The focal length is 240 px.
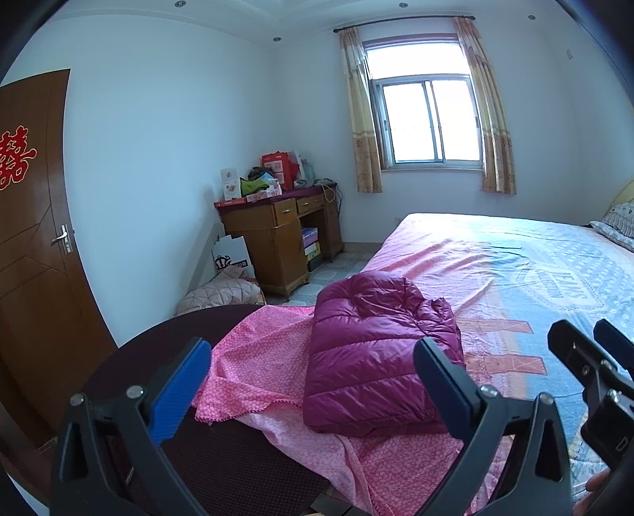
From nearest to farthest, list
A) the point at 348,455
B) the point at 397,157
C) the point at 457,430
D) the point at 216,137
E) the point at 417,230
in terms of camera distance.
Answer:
1. the point at 457,430
2. the point at 348,455
3. the point at 417,230
4. the point at 216,137
5. the point at 397,157

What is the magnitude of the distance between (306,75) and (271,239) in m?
1.955

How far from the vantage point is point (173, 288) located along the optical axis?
1483mm

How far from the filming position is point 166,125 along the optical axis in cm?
126.8

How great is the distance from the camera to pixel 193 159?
1.525m

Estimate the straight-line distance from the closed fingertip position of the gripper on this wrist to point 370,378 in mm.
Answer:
171

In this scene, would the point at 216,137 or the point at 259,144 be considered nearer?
the point at 216,137

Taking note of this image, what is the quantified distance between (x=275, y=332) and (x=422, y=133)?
7.450ft

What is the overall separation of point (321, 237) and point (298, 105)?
148.3 centimetres

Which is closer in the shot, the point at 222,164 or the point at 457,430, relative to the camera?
the point at 457,430

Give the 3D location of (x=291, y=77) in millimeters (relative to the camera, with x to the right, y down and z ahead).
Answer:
(-200, -2155, 2089)

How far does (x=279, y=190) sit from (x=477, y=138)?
1.833m

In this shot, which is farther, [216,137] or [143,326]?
[216,137]

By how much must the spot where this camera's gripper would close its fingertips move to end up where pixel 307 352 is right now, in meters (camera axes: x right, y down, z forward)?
(-0.002, 0.099, 0.250)

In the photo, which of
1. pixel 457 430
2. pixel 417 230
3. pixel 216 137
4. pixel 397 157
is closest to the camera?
pixel 457 430

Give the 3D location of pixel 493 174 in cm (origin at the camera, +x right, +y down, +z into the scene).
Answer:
(154.8, -80.1, 149.2)

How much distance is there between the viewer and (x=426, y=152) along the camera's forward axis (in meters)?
1.884

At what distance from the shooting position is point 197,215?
1.627 metres

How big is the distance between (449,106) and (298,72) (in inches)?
64.02

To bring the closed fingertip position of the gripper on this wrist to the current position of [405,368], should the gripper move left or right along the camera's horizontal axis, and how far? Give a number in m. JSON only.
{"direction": "right", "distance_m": 0.111}

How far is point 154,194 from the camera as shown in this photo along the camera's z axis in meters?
1.310

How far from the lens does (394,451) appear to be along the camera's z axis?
0.682 ft

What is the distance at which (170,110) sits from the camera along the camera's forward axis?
1258 millimetres

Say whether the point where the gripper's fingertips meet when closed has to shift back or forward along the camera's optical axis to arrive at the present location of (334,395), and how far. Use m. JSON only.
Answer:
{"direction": "forward", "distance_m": 0.123}

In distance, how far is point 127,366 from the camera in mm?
372

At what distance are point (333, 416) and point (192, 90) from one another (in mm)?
2163

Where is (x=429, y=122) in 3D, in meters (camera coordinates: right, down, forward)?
(1.119, -1.375, 1.754)
